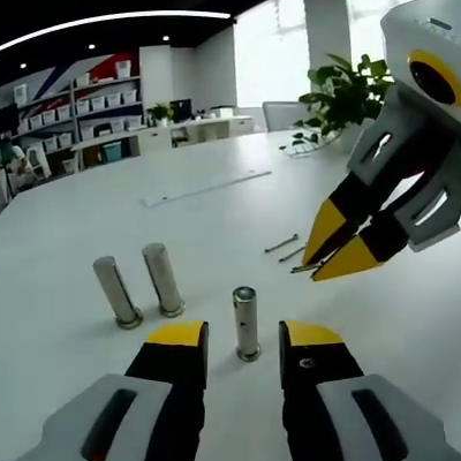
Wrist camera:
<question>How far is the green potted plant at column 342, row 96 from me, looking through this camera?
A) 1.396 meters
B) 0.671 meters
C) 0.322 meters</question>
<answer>B) 0.671 meters</answer>
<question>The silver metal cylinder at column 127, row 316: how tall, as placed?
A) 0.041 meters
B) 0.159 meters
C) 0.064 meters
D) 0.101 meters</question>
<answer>C) 0.064 meters</answer>
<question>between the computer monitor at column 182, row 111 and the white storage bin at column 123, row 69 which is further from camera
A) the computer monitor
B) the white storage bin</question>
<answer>B) the white storage bin</answer>
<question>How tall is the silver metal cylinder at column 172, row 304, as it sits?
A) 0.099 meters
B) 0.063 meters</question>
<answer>B) 0.063 meters</answer>
